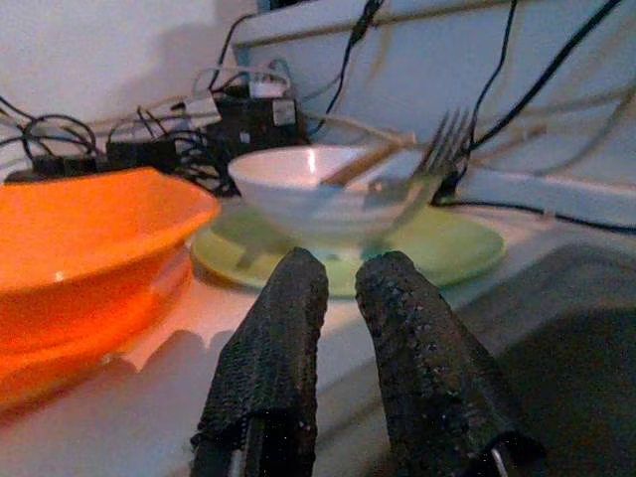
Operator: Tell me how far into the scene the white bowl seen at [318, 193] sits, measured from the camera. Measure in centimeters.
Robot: 23.5 cm.
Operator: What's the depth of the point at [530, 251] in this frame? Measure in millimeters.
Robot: 314 mm.
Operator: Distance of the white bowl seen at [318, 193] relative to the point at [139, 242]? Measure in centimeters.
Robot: 10.7 cm.
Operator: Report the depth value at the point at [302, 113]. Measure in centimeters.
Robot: 62.0 cm.
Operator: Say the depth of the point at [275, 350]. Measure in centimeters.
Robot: 6.5 cm.
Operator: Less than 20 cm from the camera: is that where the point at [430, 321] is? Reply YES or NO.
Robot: YES.
